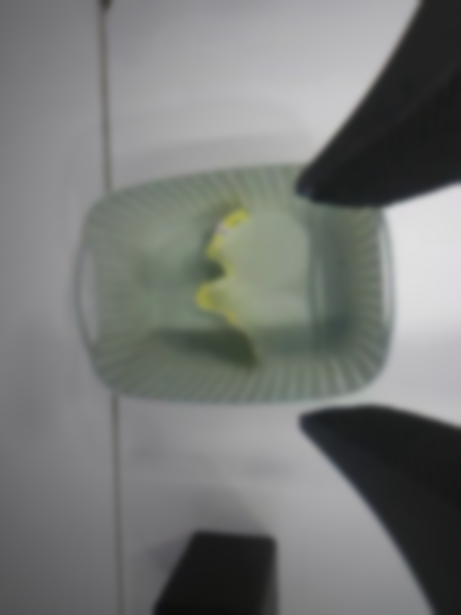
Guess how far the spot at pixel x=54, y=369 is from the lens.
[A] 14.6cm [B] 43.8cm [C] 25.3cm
[B] 43.8cm
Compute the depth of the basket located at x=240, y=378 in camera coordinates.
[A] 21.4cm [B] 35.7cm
[B] 35.7cm
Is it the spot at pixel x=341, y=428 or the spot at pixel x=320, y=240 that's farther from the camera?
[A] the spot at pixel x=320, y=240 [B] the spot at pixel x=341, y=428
[A] the spot at pixel x=320, y=240
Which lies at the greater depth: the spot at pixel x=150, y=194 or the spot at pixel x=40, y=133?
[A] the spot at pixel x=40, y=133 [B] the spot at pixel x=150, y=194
[A] the spot at pixel x=40, y=133
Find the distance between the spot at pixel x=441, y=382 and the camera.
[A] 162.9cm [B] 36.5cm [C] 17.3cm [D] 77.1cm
[B] 36.5cm
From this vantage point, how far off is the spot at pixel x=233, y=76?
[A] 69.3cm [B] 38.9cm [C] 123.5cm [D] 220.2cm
[B] 38.9cm
